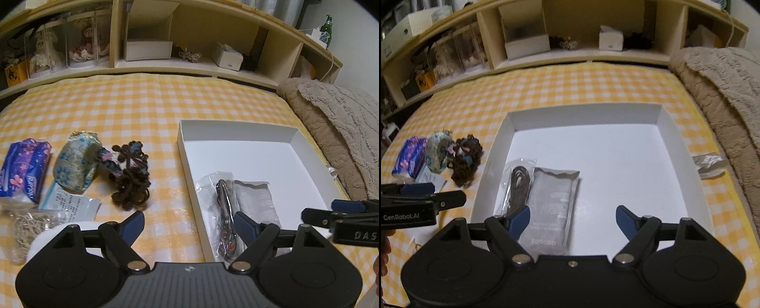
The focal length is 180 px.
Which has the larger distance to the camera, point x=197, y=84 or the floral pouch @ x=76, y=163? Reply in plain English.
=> Point x=197, y=84, it's more distant.
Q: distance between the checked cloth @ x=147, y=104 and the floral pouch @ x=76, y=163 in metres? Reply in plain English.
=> Straight line: 0.239 metres.
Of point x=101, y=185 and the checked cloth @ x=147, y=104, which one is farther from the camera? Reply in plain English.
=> The checked cloth @ x=147, y=104 is further.
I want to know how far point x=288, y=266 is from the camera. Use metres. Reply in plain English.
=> Point x=288, y=266 sits about 0.054 metres away.
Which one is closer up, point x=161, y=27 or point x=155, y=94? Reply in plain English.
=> Point x=155, y=94 is closest.
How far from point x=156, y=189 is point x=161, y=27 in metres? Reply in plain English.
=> They're about 0.645 metres apart.
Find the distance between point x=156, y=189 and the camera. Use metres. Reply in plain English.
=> I'd estimate 0.279 metres.
